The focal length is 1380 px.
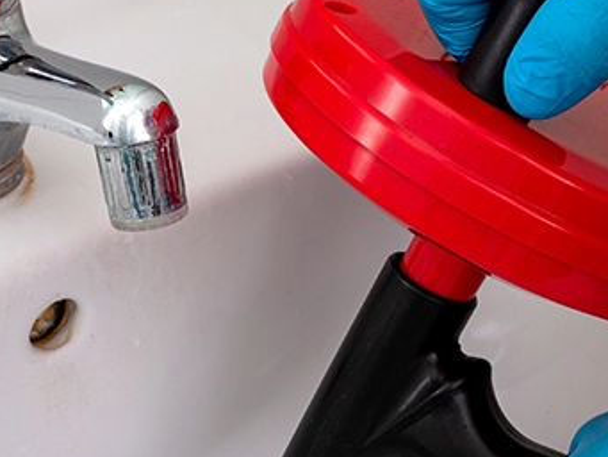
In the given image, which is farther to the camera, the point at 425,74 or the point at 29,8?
the point at 29,8

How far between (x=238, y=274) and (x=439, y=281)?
0.16 m

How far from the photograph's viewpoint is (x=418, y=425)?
1.61 ft

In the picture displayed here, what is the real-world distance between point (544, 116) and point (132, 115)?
13 cm

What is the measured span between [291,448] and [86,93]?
0.50 ft

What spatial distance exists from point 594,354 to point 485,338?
0.17 ft

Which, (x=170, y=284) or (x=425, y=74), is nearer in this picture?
(x=425, y=74)

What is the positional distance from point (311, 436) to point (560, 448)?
0.18 metres

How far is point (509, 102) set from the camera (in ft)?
1.45

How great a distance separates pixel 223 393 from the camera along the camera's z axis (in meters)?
0.63

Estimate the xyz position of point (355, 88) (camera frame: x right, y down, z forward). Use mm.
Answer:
(16, -43, 432)

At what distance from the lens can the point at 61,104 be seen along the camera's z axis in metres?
0.47

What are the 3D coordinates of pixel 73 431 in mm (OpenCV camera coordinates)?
(-97, 85, 571)

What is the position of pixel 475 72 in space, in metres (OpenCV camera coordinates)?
(0.05, -0.05, 0.45)

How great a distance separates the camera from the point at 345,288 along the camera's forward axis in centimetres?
66

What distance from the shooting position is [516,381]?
64 centimetres

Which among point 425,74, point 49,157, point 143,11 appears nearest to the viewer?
point 425,74

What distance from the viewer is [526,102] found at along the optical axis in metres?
0.43

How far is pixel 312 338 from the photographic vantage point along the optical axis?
26.0 inches

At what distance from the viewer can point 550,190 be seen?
1.36 ft

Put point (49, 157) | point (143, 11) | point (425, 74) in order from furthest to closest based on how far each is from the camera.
1. point (143, 11)
2. point (49, 157)
3. point (425, 74)

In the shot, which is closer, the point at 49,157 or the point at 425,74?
the point at 425,74

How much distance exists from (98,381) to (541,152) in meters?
0.23
